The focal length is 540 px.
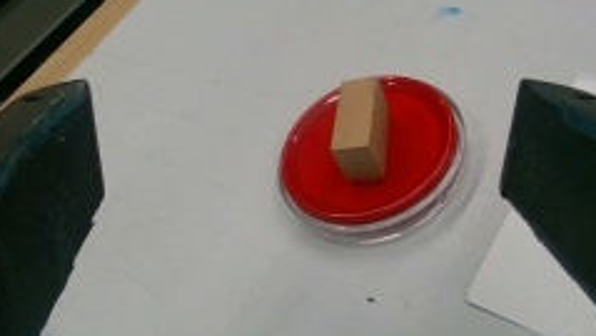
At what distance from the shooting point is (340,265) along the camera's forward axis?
21.4cm

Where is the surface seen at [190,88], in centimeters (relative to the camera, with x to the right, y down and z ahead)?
(-6.6, -4.9, 32.9)

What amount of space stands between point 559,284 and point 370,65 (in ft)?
0.463

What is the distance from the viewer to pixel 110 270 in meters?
0.262

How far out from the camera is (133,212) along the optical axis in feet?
0.922

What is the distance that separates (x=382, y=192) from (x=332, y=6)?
15.4 centimetres

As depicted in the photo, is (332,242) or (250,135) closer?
(332,242)

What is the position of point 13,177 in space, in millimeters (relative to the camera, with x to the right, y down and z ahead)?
(-38, 1, 71)

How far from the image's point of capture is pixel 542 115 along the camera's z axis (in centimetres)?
9.6

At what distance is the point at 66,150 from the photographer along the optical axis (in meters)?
0.088

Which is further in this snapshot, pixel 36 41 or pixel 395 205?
pixel 36 41

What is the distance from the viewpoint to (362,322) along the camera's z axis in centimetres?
19.7

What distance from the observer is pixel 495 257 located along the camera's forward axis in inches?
7.54

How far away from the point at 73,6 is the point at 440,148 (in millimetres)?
1733

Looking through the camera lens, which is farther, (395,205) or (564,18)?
(564,18)

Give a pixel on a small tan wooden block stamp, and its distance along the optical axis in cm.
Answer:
[357, 133], 20.0 cm

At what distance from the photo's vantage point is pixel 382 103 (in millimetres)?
217

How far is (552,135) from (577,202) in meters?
0.012
